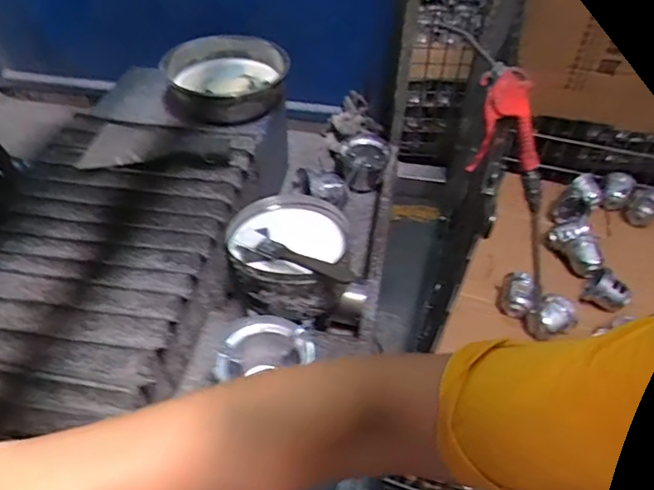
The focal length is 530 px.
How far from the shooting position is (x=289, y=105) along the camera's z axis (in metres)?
1.04

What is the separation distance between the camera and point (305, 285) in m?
0.63

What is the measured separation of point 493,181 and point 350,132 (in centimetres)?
48.8

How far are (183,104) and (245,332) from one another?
39.8 centimetres

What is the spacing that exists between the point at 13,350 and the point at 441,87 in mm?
1382

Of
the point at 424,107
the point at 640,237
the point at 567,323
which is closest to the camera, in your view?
the point at 567,323

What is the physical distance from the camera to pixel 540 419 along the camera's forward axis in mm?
257

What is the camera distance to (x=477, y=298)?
4.095 feet

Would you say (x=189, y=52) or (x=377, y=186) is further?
(x=377, y=186)

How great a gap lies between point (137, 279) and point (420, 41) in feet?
4.34

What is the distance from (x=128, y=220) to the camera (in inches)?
25.05

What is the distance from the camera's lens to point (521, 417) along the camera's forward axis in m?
0.26

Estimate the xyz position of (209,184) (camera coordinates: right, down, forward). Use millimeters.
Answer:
(-151, -78, 682)

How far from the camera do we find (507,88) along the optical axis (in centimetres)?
60.3

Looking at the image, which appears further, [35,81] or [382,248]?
[35,81]

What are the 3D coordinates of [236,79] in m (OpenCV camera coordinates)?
(-0.141, -0.259, 0.827)

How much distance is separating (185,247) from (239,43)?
386 millimetres

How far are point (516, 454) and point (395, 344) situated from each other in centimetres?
106.2

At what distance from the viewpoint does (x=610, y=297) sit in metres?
1.16

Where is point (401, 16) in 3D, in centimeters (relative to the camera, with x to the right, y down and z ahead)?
(13.2, -40.1, 93.0)

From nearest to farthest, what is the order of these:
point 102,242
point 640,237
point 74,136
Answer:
point 102,242 < point 74,136 < point 640,237

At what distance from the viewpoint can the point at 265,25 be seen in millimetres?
1159

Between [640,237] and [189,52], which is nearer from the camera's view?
[189,52]
